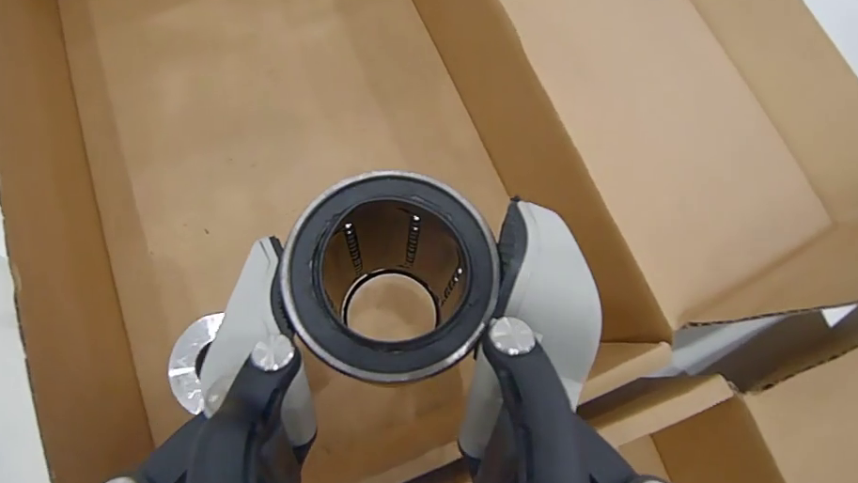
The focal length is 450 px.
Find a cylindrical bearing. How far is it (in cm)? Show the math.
Location: (304, 288)
Edges: (337, 370), (443, 184)
Size in pixels = sqrt((443 - 337)^2 + (370 - 184)^2) = 214 px
Physical size ≈ 5.2 cm
Depth = focal length * physical size / size in pixels = 450 * 5.2 / 214 = 10.9 cm
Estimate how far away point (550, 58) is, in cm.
18.1
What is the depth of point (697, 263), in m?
0.163
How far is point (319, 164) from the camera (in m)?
0.235
